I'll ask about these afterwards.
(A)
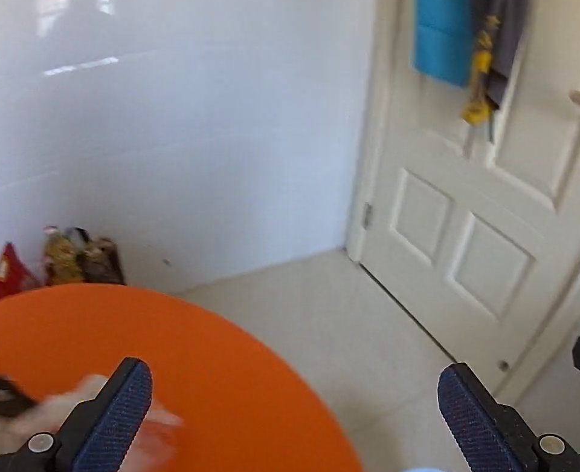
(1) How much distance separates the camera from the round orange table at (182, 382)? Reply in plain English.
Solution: The depth of the round orange table at (182, 382) is 442 mm.
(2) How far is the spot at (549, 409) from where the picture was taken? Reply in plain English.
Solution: From the lens, the spot at (549, 409) is about 1027 mm away.
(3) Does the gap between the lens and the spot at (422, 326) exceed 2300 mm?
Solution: No
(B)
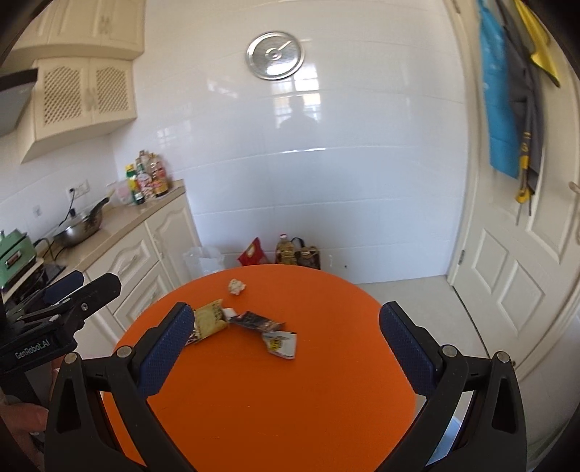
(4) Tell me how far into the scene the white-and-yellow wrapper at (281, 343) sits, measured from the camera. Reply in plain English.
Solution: Seen from the camera, the white-and-yellow wrapper at (281, 343) lies at a depth of 358 mm.
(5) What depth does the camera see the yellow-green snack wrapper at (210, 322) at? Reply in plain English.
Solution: From the viewpoint of this photo, the yellow-green snack wrapper at (210, 322) is 409 mm away.
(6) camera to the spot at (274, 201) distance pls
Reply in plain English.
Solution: The range from the camera to the spot at (274, 201) is 1272 mm.
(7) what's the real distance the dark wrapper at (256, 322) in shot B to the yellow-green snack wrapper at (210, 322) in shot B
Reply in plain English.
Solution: Measured point to point, the dark wrapper at (256, 322) in shot B and the yellow-green snack wrapper at (210, 322) in shot B are 93 mm apart.
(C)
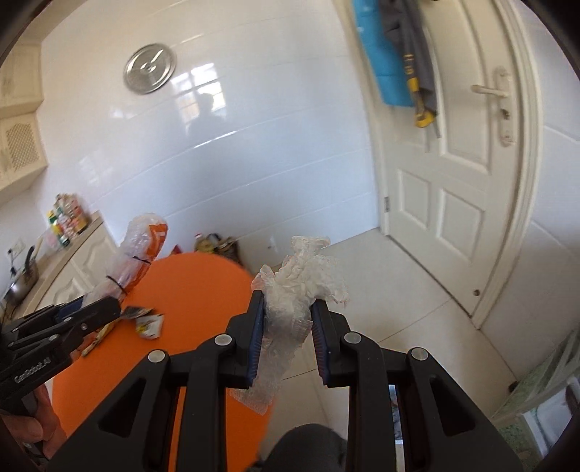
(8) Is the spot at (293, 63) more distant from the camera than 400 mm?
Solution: Yes
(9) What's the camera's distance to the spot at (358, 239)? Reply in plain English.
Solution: The scene depth at the spot at (358, 239) is 1574 mm.
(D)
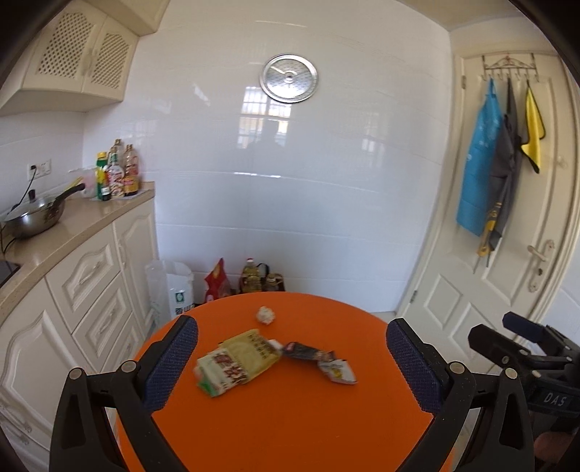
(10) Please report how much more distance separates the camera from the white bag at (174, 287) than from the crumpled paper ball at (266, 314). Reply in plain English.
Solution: Taking the crumpled paper ball at (266, 314) as the reference, the white bag at (174, 287) is farther away by 662 mm.
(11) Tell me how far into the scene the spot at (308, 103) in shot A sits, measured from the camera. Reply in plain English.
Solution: The spot at (308, 103) in shot A has a depth from the camera of 1470 mm.
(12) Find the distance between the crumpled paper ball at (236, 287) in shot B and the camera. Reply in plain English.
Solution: The camera's distance to the crumpled paper ball at (236, 287) in shot B comes out to 490 mm.
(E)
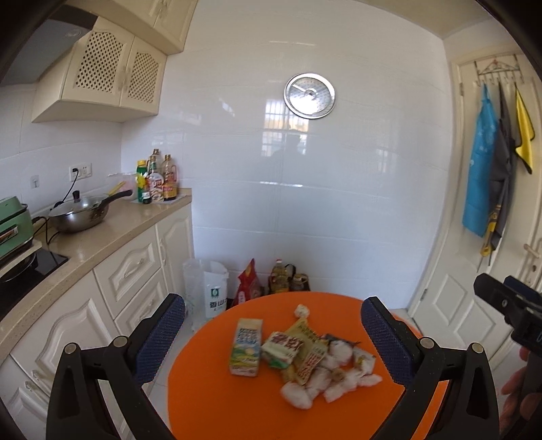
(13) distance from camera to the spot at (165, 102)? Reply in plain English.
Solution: The scene depth at the spot at (165, 102) is 1121 mm.
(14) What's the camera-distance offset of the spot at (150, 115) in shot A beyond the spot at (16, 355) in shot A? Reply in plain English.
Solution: From the viewpoint, the spot at (150, 115) in shot A is farther than the spot at (16, 355) in shot A by approximately 740 mm.
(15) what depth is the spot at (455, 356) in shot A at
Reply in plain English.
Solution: In camera coordinates, the spot at (455, 356) in shot A has a depth of 1430 mm.
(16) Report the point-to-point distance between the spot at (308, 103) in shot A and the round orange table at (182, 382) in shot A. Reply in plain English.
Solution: The Euclidean distance from the spot at (308, 103) in shot A to the round orange table at (182, 382) in shot A measures 1273 mm.
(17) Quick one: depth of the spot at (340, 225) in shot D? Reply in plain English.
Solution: The distance from the camera to the spot at (340, 225) in shot D is 1548 mm.
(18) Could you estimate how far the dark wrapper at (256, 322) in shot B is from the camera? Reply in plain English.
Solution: The dark wrapper at (256, 322) in shot B lies at roughly 402 mm from the camera.
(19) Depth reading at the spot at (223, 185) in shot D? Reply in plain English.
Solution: Seen from the camera, the spot at (223, 185) in shot D lies at a depth of 1302 mm.
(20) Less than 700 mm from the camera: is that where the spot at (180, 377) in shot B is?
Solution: Yes
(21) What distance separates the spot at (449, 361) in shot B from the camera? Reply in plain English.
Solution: The estimated depth of the spot at (449, 361) in shot B from the camera is 56 mm.
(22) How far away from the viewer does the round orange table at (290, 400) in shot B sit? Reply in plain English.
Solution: The camera sees the round orange table at (290, 400) in shot B at a depth of 264 mm.
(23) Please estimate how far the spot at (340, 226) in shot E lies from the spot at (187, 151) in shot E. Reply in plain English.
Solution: The vector from the spot at (340, 226) in shot E to the spot at (187, 151) in shot E has a length of 1188 mm.
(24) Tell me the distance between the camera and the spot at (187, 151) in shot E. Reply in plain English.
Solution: Relative to the camera, the spot at (187, 151) in shot E sits at a depth of 1268 mm.
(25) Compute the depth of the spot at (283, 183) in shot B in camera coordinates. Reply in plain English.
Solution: The distance between the lens and the spot at (283, 183) in shot B is 1215 mm.
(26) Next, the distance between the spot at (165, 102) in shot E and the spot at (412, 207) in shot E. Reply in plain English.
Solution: The straight-line distance between the spot at (165, 102) in shot E and the spot at (412, 207) in shot E is 1990 mm.
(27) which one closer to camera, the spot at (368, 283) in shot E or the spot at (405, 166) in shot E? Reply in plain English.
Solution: Looking at the spot at (368, 283) in shot E and the spot at (405, 166) in shot E, the camera sits closer to the spot at (405, 166) in shot E.
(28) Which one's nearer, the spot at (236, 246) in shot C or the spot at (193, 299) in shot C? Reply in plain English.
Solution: Looking at the spot at (236, 246) in shot C and the spot at (193, 299) in shot C, the camera sits closer to the spot at (193, 299) in shot C.
